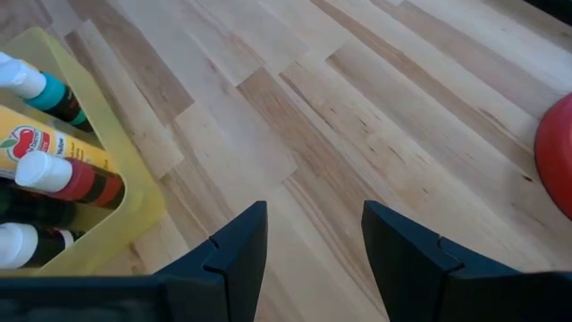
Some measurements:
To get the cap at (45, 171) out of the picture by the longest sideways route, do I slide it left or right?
right
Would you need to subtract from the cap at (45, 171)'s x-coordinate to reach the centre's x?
no
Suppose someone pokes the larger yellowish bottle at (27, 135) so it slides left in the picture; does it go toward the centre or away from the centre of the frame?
away from the centre
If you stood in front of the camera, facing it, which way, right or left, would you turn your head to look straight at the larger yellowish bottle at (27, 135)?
right
